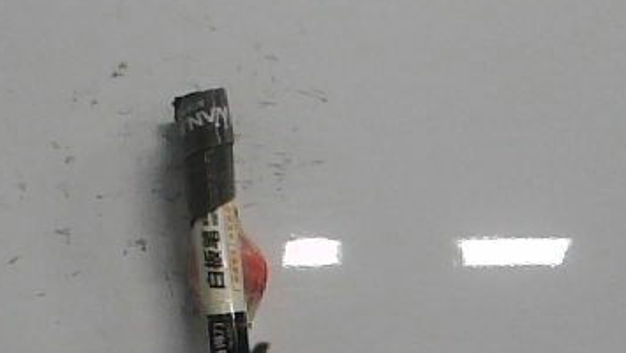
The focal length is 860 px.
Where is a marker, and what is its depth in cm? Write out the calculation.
Location: (201, 115)
Endpoints: (195, 260), (242, 254)
Size in pixels = √((242 - 195)² + (260 - 254)²) = 47 px
Actual size ≈ 1.4 cm
Distance from the camera = focal length × actual size / size in pixels = 860 × 1.4 / 47 = 25.6 cm
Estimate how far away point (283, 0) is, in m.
0.343
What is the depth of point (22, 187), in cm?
33.4
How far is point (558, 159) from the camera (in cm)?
34.5
